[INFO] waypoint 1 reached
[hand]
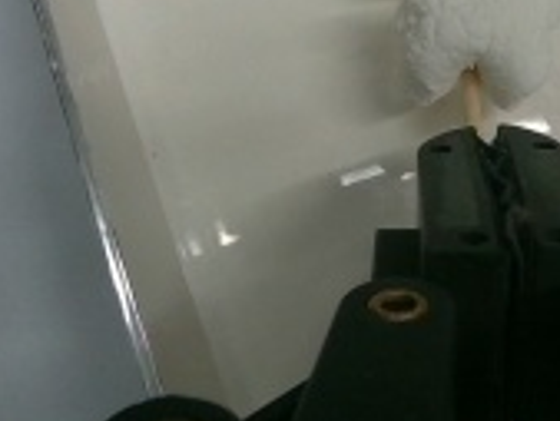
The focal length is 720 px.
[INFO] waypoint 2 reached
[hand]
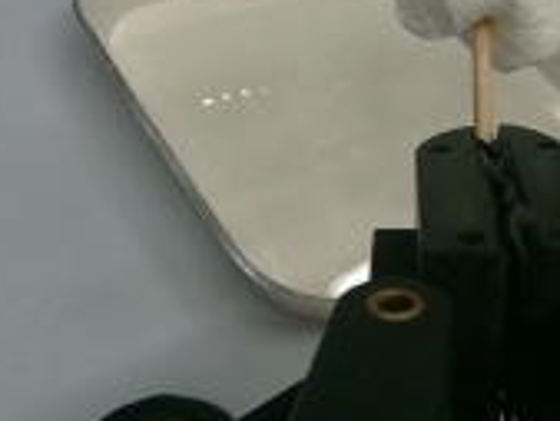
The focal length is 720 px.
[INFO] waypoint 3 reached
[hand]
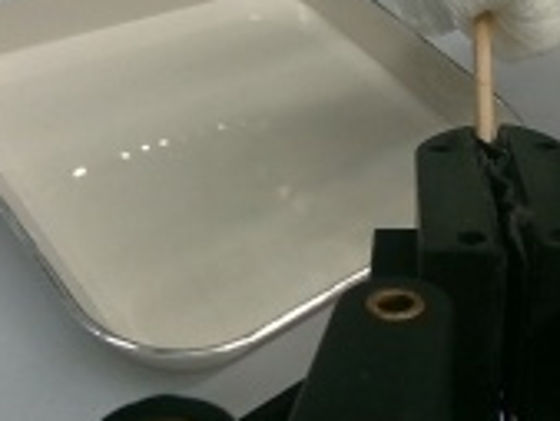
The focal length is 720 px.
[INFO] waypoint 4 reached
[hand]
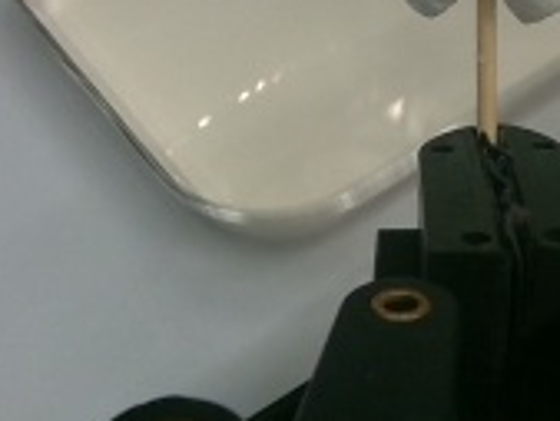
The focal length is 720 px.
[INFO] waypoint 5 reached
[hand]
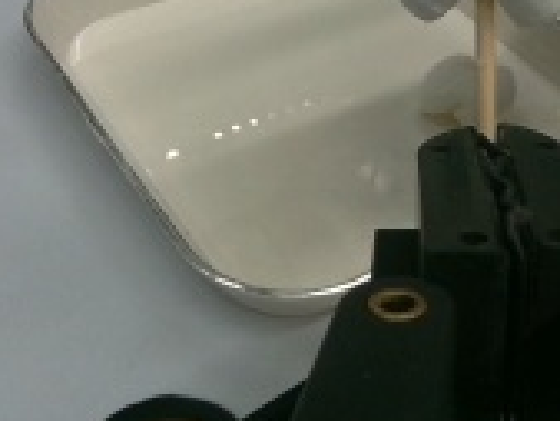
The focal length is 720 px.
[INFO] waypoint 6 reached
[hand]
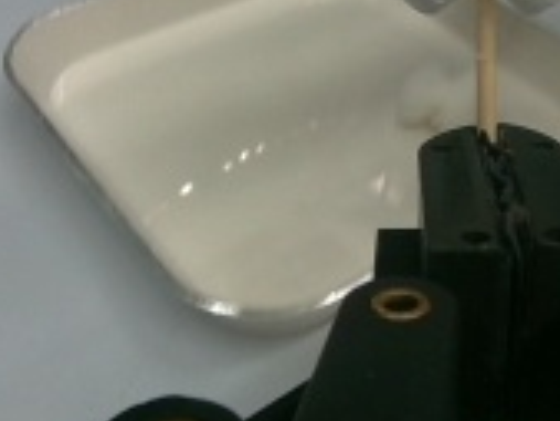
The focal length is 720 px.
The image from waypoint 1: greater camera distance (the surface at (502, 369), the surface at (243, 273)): the surface at (243, 273)
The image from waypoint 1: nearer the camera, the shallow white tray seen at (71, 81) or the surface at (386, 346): the surface at (386, 346)
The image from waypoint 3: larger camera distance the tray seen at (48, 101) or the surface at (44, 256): the tray seen at (48, 101)
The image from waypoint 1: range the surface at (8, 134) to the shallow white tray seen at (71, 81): 2.4 cm
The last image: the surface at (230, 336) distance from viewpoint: 18.5 cm
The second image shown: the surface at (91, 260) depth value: 19.4 cm
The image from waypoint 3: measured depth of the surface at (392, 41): 26.6 cm
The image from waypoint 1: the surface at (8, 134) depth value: 12.8 cm
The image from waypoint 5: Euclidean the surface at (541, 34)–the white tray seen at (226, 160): 11.6 cm
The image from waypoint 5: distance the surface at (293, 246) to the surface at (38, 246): 6.3 cm
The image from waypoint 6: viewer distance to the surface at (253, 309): 17.0 cm
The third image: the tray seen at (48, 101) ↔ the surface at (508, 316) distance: 19.9 cm
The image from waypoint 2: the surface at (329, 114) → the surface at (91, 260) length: 8.4 cm
